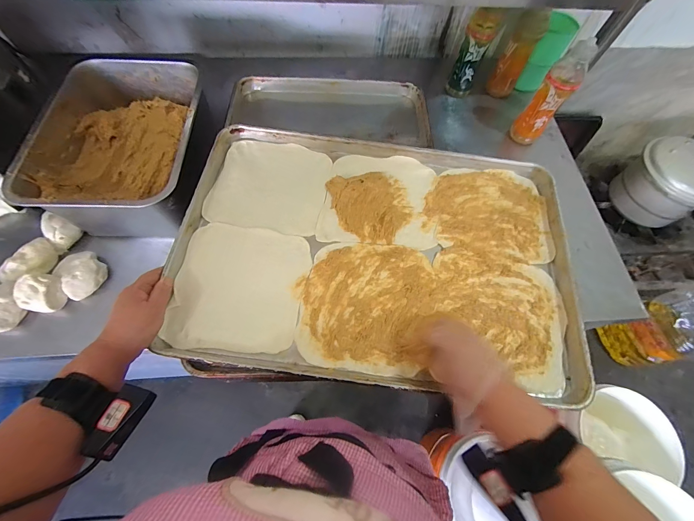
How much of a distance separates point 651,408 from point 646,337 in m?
0.37

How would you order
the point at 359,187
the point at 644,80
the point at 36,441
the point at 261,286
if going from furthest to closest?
1. the point at 644,80
2. the point at 359,187
3. the point at 261,286
4. the point at 36,441

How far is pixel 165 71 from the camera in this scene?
62.4cm

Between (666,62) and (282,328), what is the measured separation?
1471 millimetres

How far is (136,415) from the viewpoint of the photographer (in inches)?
12.91

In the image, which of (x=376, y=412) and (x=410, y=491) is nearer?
(x=410, y=491)

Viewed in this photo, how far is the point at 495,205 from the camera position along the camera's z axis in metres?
0.53

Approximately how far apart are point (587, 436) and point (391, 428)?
2.082 ft

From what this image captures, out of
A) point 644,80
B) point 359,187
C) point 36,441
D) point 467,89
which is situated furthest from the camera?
point 644,80

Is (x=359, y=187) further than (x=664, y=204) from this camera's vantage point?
No

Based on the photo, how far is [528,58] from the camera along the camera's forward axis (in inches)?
28.79

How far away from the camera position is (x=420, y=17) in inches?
32.19

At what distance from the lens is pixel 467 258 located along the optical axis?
485 mm

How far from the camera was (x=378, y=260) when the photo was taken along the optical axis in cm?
47.6

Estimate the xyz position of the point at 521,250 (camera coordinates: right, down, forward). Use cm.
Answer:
(28.7, -1.6, 49.3)

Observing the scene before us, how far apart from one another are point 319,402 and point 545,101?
4.068 feet

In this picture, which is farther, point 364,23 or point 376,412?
point 376,412

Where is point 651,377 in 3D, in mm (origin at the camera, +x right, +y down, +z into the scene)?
(1396, 537, 1373)

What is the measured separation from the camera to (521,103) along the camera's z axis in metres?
0.81

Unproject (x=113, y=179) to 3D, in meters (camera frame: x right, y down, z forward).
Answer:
(-0.470, -0.163, 0.603)

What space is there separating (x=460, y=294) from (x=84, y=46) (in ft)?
3.86

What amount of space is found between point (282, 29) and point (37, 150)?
2.204ft

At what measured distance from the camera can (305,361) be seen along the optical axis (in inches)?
16.30
